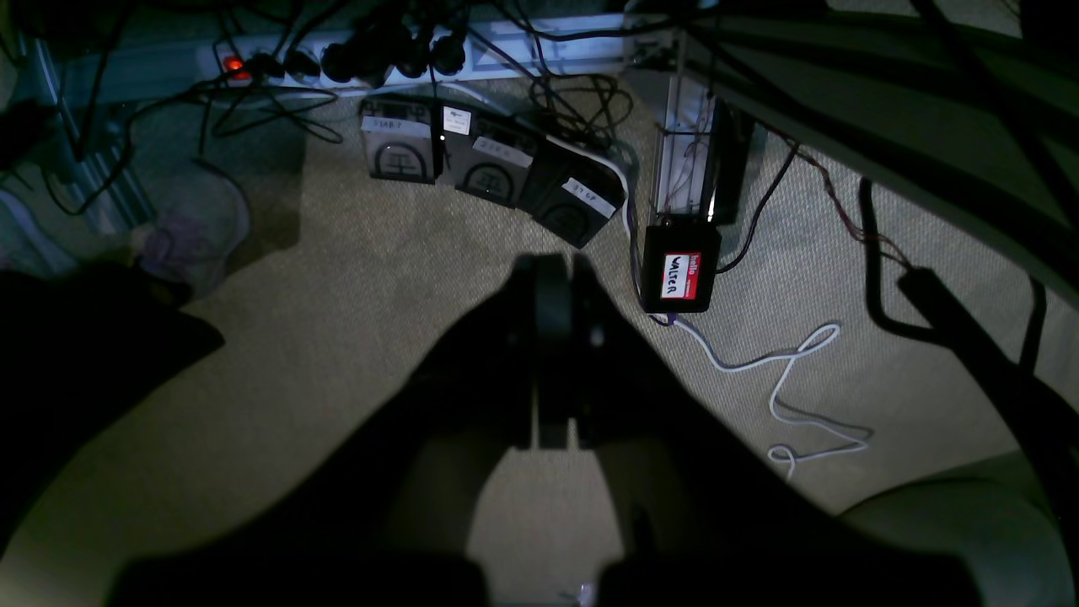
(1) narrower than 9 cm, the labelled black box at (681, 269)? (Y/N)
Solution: N.
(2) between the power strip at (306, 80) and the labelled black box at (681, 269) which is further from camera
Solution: labelled black box
